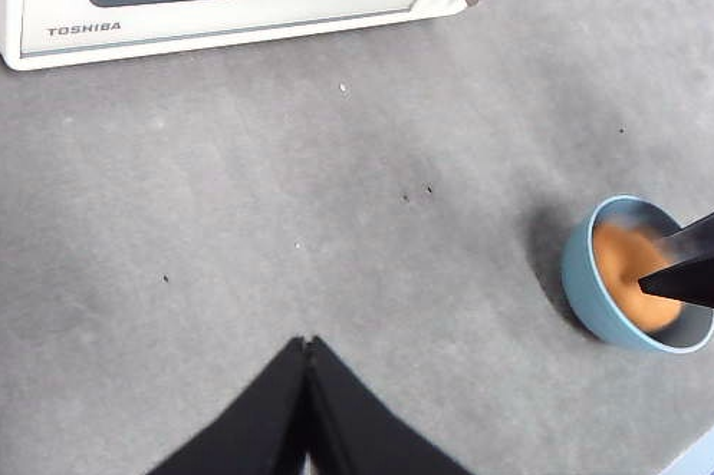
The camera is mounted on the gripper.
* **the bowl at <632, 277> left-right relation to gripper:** right
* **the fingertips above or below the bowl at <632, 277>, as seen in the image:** below
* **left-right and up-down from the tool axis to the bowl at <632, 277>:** right by 23.1 cm, down by 12.5 cm
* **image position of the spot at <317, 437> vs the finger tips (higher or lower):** lower
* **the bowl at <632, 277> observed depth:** 46.4 cm
